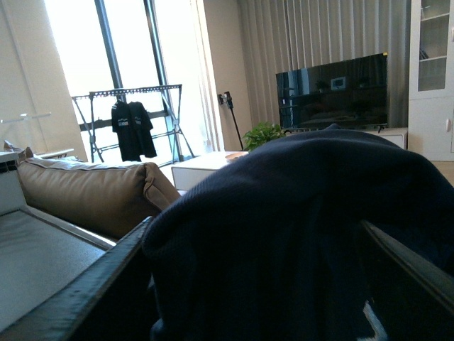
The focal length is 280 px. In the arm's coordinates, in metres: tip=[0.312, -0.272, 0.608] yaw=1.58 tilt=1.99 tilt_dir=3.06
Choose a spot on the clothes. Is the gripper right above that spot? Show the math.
Clothes: pixel (298, 227)
Spot straight below the gripper: (261, 259)
Gap right in the picture ≈ 0.016 m
Gap up in the picture ≈ 0.003 m
Picture right, in the arm's axes = (cos(yaw), sin(yaw)) = (cos(1.58), sin(1.58)) = (-0.009, 1.000)
Picture up, in the arm's axes = (-sin(yaw), cos(yaw)) = (-1.000, -0.009)
Move = gap right * picture right + gap up * picture up = 0.016 * (-0.009, 1.000) + 0.003 * (-1.000, -0.009) = (-0.003, 0.016) m
Target = tip + move = (0.312, -0.272) + (-0.003, 0.016) = (0.309, -0.256) m
Distance to move = sqrt((-0.003)^2 + 0.016^2) = 0.016 m
Lined up (within 0.02 m)? 0.016 < 0.02, so yes
